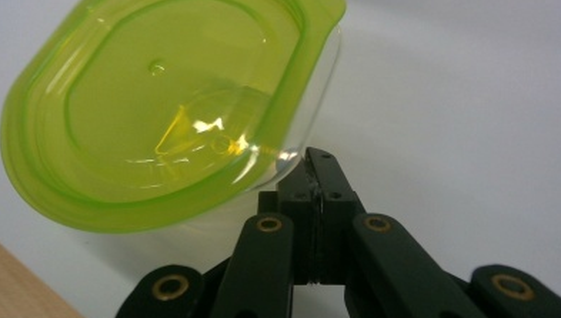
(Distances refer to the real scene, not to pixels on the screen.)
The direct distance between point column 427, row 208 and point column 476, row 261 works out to 3cm.
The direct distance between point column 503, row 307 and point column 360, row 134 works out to 10cm.
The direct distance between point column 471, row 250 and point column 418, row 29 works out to 11cm.
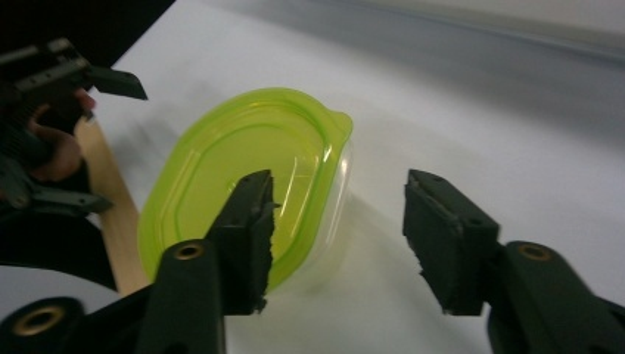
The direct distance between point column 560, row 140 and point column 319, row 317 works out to 14cm.
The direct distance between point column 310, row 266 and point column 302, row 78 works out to 15cm.
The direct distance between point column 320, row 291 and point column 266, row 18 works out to 27cm.
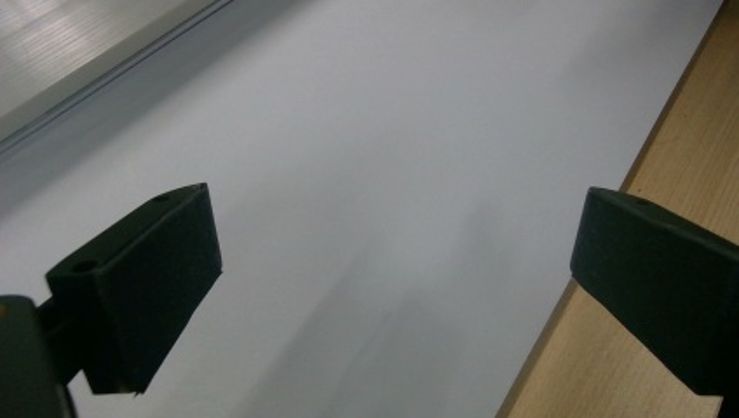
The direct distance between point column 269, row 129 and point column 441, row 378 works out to 13cm.
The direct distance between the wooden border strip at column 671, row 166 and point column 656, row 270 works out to 14cm.
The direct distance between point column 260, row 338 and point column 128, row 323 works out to 7cm.
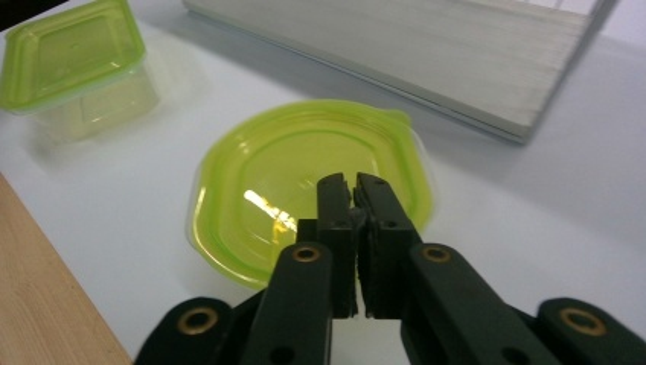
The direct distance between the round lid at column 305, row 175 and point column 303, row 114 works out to 4cm.
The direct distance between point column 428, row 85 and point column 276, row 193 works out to 15cm.
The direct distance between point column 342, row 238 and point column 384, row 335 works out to 11cm.
